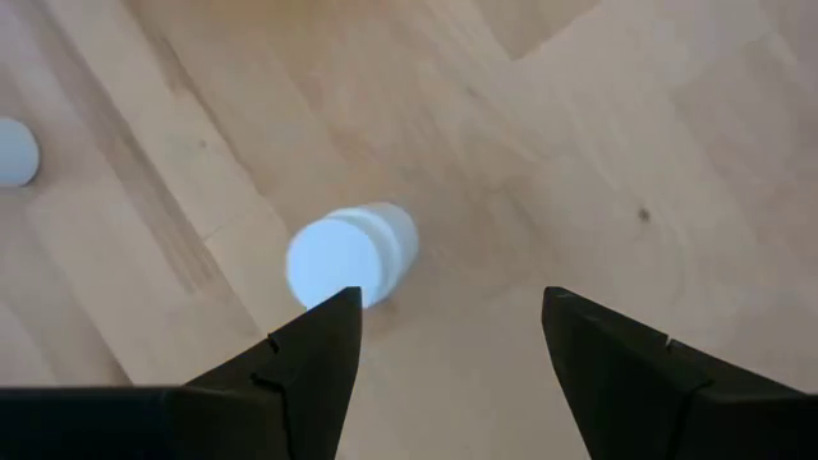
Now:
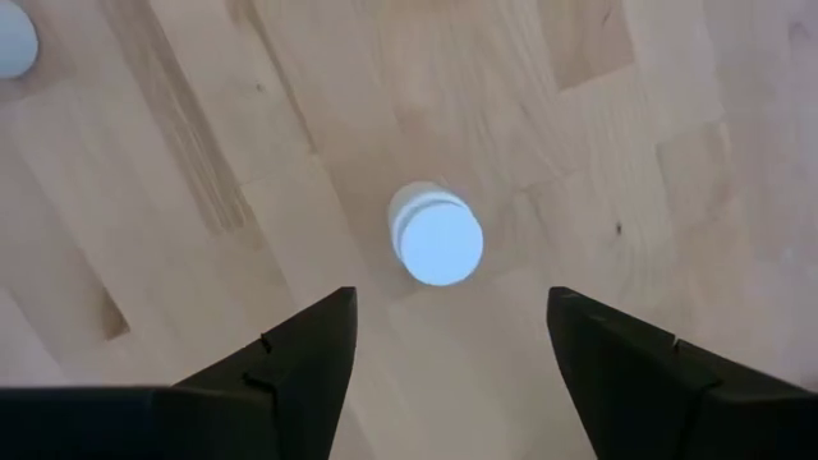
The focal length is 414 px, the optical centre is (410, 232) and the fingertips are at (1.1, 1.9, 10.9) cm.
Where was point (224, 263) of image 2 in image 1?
[202, 320]
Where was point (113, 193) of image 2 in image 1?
[107, 266]
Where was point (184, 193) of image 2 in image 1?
[160, 256]
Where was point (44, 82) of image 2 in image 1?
[47, 182]
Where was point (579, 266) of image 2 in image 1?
[600, 272]
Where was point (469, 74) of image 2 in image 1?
[400, 74]
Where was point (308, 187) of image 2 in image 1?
[262, 230]
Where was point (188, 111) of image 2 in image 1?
[150, 180]
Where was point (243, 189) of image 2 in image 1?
[206, 244]
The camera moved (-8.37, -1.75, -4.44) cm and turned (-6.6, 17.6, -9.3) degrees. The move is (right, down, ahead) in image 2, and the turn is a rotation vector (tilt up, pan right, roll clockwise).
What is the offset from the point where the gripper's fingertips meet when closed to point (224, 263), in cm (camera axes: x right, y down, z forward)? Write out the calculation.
In image 1: (202, 320)
Lens distortion: small
With the camera's turn undone = (202, 320) rotated by (6.6, -17.6, 9.3) degrees = (1, 232)
Disparity in x = 1 - 224 = -223 px
Pixels from centre = 1 - 410 = -409 px
Depth = (focal length * move right - pixels from centre * move ahead) / disparity = (414 * (-8.37) - (-409) * (-4.44)) / (-223) = (-3465.18 - 1815.96) / (-223) = -5281.14 / (-223) = 23.7 cm
Right of the camera = (x - centre x) * depth / focal length = (224 - 410) * 23.7 / 414 = -10.6 cm
Down from the camera = (y - centre y) * depth / focal length = (263 - 232) * 23.7 / 414 = 1.8 cm
Offset = (right, down, depth) - fingertips = (-10.6, 1.8, 23.7) - (1.1, 1.9, 10.9) = (-11.7, -0.1, 12.8) cm
If I closed now, would that point be between the fingertips? no
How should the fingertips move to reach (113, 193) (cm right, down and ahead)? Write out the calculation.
In image 1: (107, 266)
Lens distortion: small
With the camera's turn undone = (107, 266) rotated by (6.6, -17.6, 9.3) degrees = (-156, 141)
Disparity in x = -156 - 113 = -269 px
Pixels from centre = -156 - 410 = -566 px
Depth = (focal length * move right - pixels from centre * move ahead) / disparity = (414 * (-8.37) - (-566) * (-4.44)) / (-269) = (-3465.18 - 2513.04) / (-269) = -5978.22 / (-269) = 22.2 cm
Right of the camera ≈ -16.2 cm
Down from the camera ≈ -2.1 cm
Offset = (right, down, depth) - fingertips = (-16.2, -2.1, 22.2) - (1.1, 1.9, 10.9) = (-17.3, -4.0, 11.3) cm
If I closed now, would that point be between the fingertips? no
